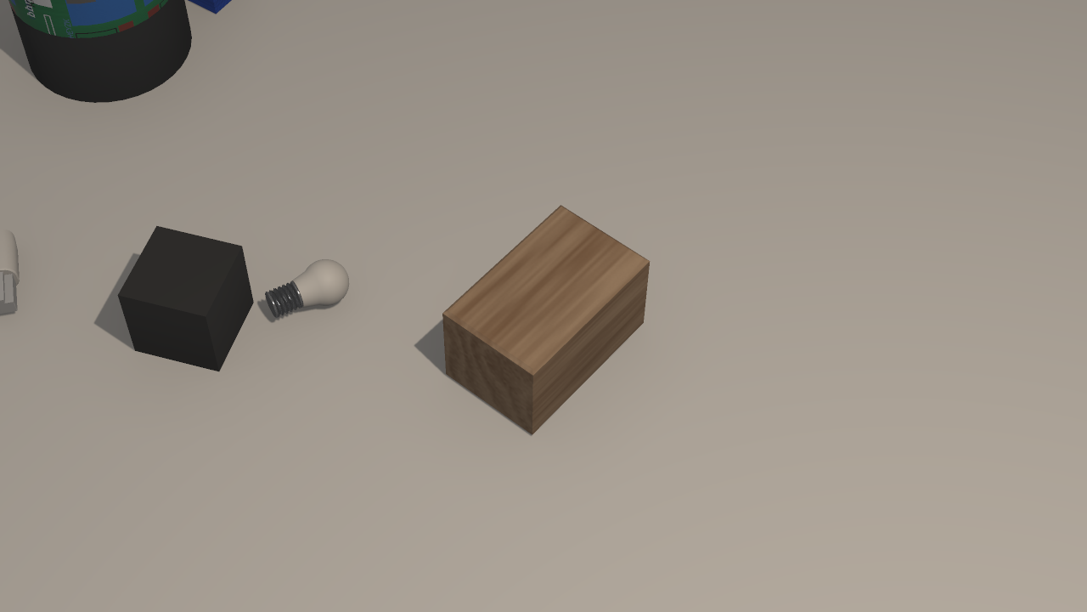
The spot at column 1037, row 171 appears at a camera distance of 73.7 centimetres.
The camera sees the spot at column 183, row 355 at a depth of 66.3 centimetres.
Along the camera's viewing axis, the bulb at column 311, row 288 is 67.2 centimetres out.
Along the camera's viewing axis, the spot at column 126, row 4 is 71.7 centimetres out.
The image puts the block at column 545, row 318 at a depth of 62.9 centimetres.
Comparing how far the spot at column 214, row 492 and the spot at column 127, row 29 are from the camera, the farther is the spot at column 127, row 29.
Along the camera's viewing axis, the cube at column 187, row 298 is 64.1 centimetres out.
